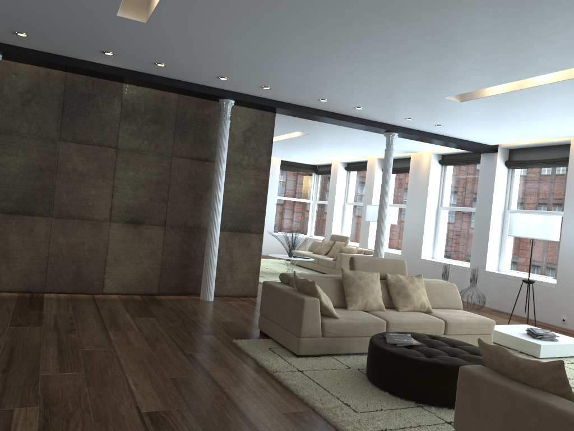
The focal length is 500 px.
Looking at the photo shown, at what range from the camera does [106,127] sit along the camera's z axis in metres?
6.72

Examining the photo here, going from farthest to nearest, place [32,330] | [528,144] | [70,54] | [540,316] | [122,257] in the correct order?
[528,144] → [540,316] → [122,257] → [70,54] → [32,330]

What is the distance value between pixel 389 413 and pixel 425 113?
481 centimetres

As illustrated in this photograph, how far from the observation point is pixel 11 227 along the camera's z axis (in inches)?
248

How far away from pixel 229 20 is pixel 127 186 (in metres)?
3.30

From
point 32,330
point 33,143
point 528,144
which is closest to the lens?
point 32,330

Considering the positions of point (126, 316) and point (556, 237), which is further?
point (556, 237)

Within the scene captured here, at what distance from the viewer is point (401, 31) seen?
421 cm

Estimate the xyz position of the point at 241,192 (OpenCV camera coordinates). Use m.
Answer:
(-0.69, -0.35, 7.60)

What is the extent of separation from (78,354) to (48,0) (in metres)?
3.06

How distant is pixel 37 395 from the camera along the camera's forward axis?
329cm

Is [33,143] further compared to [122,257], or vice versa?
[122,257]

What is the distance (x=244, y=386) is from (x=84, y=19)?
3.66 m

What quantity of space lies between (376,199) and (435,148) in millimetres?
2803

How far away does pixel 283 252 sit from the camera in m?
15.5

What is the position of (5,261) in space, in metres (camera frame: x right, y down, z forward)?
(-3.56, 0.58, 6.28)

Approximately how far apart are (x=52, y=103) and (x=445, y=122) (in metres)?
5.58

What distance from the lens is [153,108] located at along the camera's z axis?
6.97m

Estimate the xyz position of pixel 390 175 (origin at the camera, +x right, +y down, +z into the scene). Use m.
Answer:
(1.75, -0.68, 8.42)

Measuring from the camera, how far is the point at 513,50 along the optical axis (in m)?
4.38

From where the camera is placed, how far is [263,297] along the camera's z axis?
18.0 ft

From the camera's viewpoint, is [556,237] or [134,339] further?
[556,237]

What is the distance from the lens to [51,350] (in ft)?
13.9
